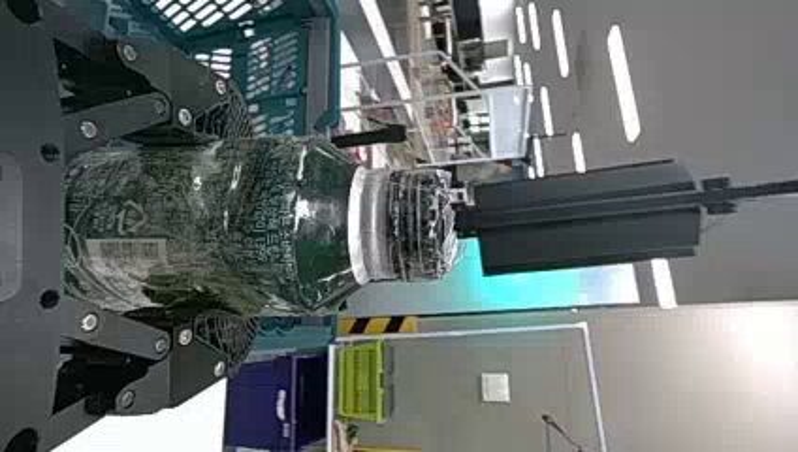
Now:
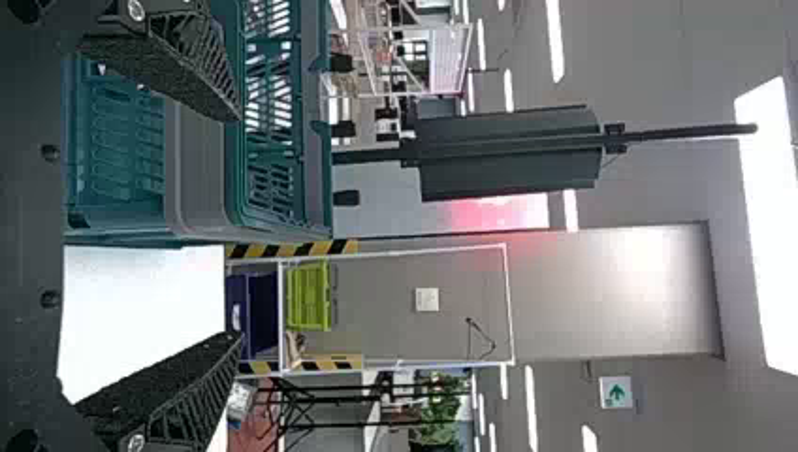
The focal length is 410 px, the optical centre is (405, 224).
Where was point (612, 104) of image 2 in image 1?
[702, 159]
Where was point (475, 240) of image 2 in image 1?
[549, 317]
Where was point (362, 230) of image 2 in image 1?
[421, 306]
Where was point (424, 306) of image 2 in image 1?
[492, 395]
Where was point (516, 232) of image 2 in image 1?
[600, 308]
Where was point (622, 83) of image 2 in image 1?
[711, 136]
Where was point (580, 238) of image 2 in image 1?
[678, 315]
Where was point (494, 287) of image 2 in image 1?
[575, 375]
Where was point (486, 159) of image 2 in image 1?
[556, 226]
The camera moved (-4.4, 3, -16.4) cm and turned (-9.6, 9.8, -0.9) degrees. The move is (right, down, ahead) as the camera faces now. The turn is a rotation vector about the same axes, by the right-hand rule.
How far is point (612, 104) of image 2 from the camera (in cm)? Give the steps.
Match in image 1: (702, 159)
Lens distortion: small
With the camera's turn undone = (702, 159) rotated by (9.6, -9.8, 0.9) degrees = (616, 100)
Shift in x = 616 − 612 = 4 px, too small to triangulate
Depth by eye ≈ 315.0 cm
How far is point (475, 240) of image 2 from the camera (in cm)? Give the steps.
Match in image 1: (549, 317)
Lens distortion: small
With the camera's turn undone = (549, 317) rotated by (9.6, -9.8, 0.9) degrees = (471, 246)
Shift in y = 246 − 240 = 6 px, too small to triangulate
Depth by eye ≈ 225.1 cm
